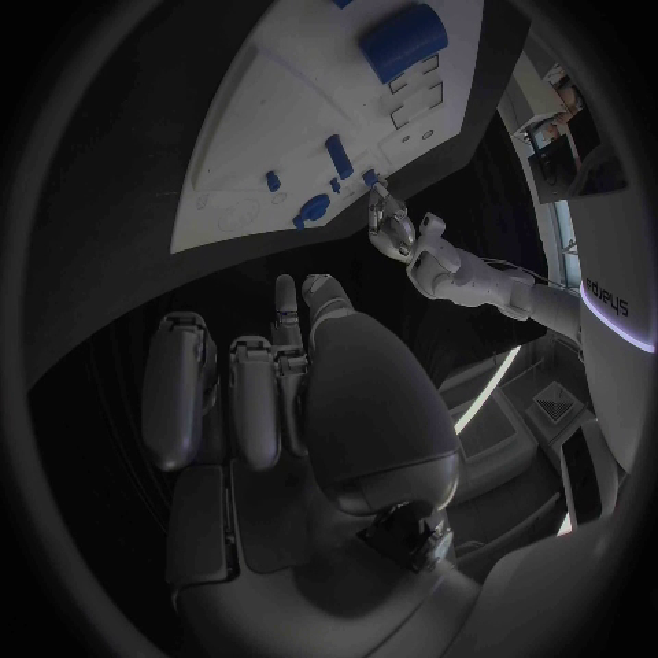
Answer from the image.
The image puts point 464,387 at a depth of 227.1 cm.
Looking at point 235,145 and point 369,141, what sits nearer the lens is point 235,145.
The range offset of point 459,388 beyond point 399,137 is 212.2 cm.
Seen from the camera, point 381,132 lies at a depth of 18.5 cm.
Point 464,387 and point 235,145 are 318.5 cm apart.
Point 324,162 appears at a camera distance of 19.0 cm.
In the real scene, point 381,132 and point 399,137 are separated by 4.2 cm, point to point.
